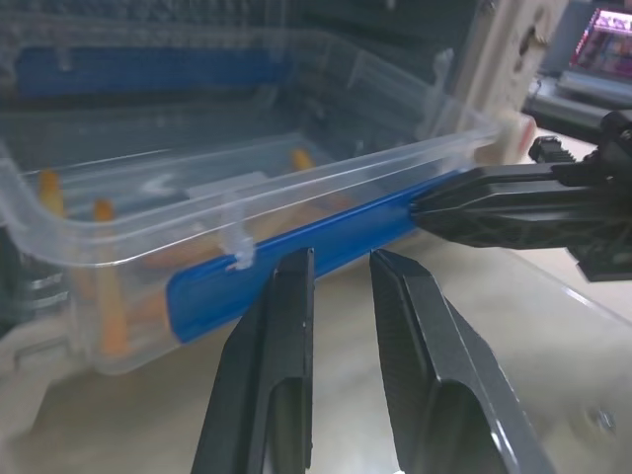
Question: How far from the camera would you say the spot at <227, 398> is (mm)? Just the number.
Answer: 61

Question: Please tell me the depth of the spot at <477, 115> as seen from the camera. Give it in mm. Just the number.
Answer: 226

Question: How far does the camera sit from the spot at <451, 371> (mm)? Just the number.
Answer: 61

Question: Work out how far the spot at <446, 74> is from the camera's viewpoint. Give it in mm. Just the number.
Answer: 238

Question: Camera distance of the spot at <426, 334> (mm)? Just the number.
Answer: 65

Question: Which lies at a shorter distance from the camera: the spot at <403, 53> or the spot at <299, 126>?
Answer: spot at <403, 53>

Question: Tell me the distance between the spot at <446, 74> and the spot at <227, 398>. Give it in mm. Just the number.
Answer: 237

